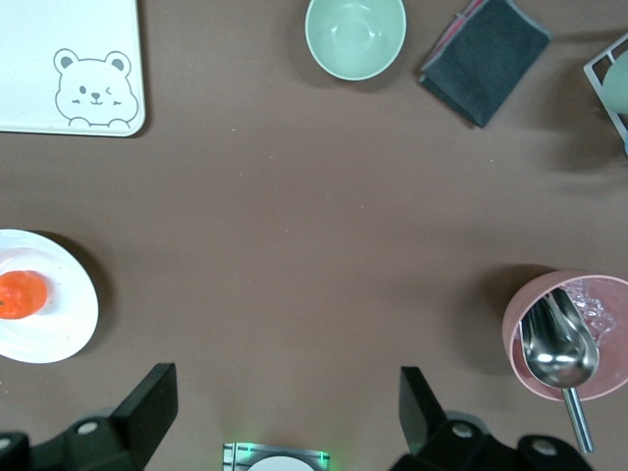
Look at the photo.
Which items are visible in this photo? Visible items include a white board with a bear drawing, a mint green bowl, a folded dark cloth, part of a pale rack holding a green item, a white plate with a round orange-red item, and a pink container holding a large metal spoon.
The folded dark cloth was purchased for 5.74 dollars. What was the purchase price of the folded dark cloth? 5.74 dollars
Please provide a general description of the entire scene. The photo looks down on a brownish surface with various kitchen items spread around its edges, leaving the middle clear. Tableware, a folded cloth and a board with a bear drawing surround the open space. Two black gripper fingers are visible at the bottom.
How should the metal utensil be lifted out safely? It should be grasped firmly by its handle and lifted slowly so that the container holding it does not tip over.
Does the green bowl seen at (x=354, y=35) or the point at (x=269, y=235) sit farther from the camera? point at (x=269, y=235)
